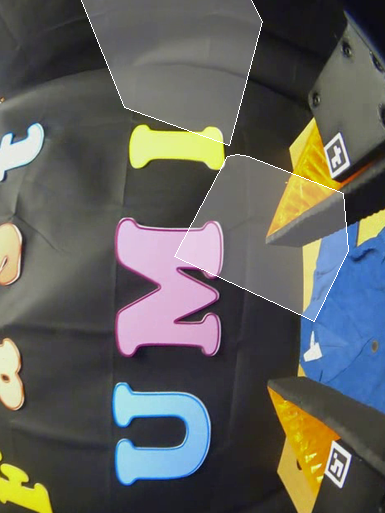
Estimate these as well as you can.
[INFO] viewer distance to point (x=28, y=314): 64.6 centimetres.
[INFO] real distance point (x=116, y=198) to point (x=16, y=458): 100.6 centimetres.
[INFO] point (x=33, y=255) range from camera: 69.0 centimetres.
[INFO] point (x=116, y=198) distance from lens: 72.3 centimetres.
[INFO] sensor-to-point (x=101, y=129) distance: 76.3 centimetres.
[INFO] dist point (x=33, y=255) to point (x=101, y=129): 47.9 centimetres.
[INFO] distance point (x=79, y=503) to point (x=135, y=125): 131.1 centimetres.
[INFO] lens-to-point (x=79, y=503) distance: 53.5 centimetres.
